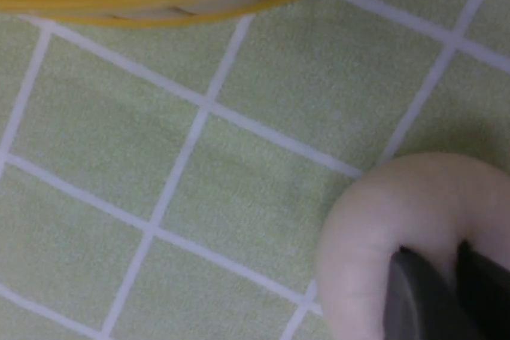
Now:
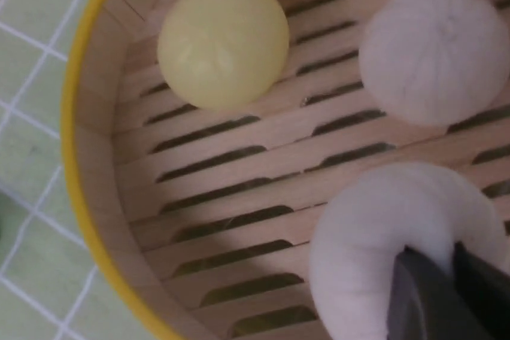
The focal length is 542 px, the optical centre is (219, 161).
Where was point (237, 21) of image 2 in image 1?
out of view
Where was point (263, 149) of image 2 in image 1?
out of view
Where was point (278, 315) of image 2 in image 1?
out of view
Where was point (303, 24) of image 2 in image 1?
out of view
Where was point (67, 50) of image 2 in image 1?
out of view
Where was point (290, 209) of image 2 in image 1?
out of view
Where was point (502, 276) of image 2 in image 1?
on the gripper
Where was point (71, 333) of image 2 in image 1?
out of view
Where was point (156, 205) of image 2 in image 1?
out of view
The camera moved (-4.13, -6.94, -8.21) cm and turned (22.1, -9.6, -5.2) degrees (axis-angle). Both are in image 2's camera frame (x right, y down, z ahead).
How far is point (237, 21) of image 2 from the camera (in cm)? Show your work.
Same point in image 1: out of view, so can't triangulate
Depth ≈ 21.1 cm
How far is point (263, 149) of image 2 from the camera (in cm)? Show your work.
Same point in image 1: out of view, so can't triangulate
Depth ≈ 23.4 cm
